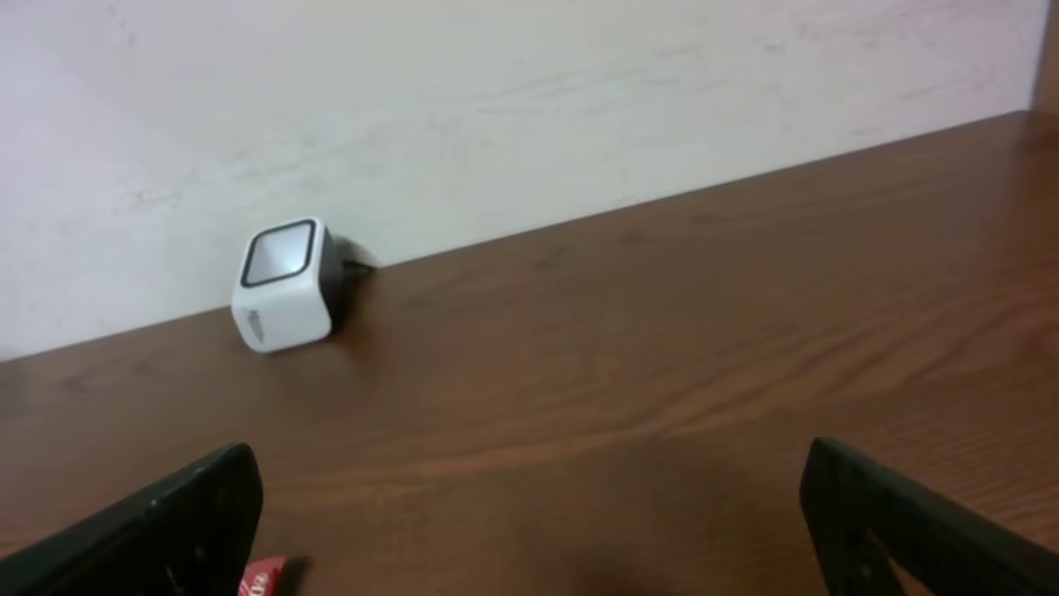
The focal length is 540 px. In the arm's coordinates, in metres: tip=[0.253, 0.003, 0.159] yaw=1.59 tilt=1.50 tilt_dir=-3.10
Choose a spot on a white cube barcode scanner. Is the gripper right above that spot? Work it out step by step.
White cube barcode scanner: at (288, 297)
Going straight down, the gripper lands: below the picture
Error right in the picture ≈ -0.248 m
Error up in the picture ≈ 0.352 m
Picture right, in the arm's axes = (cos(yaw), sin(yaw)) = (cos(1.59), sin(1.59)) = (-0.019, 1.000)
Picture up, in the arm's axes = (-sin(yaw), cos(yaw)) = (-1.000, -0.019)
Move = error right × picture right + error up × picture up = -0.248 × (-0.019, 1.000) + 0.352 × (-1.000, -0.019) = (-0.347, -0.255) m
Target = tip + move = (0.253, 0.003) + (-0.347, -0.255) = (-0.094, -0.252) m
Length of the move = √((-0.347)² + (-0.255)²) = 0.431 m
Lined up (within 0.02 m)? 0.431 ≥ 0.02, so no
